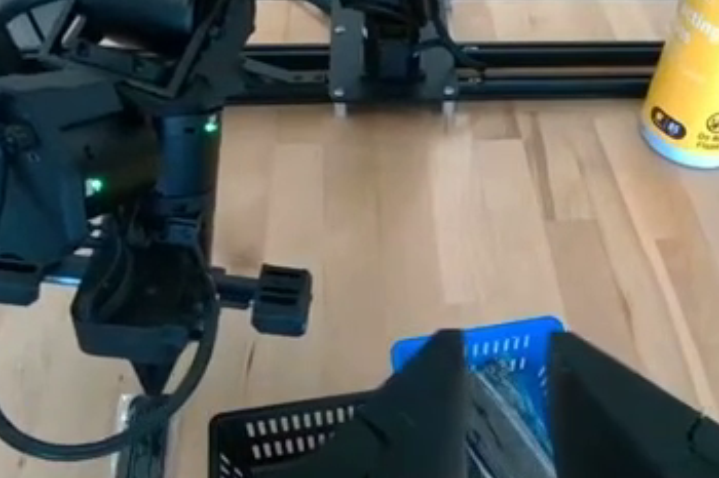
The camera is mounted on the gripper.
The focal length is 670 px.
Query: Which vertical rule-of-thirds line is the blue basket seen at (x=514, y=341) nearer to: left or right?
Result: Right.
Query: Which half of the photo should I crop off to keep the part of the blue basket seen at (x=514, y=341), left or right?
Result: Left.
